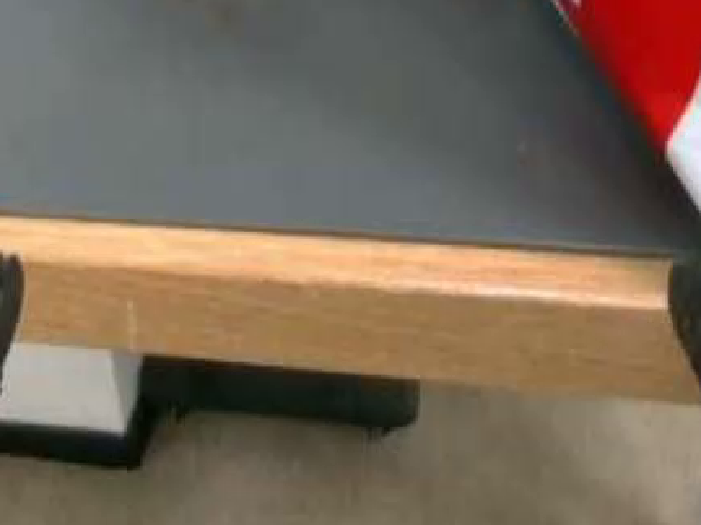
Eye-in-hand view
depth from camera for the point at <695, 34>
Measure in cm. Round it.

17 cm

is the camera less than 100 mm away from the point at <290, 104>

no

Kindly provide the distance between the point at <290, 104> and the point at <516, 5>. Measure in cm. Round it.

11 cm

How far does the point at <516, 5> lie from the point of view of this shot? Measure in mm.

317 mm

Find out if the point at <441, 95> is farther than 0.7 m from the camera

no

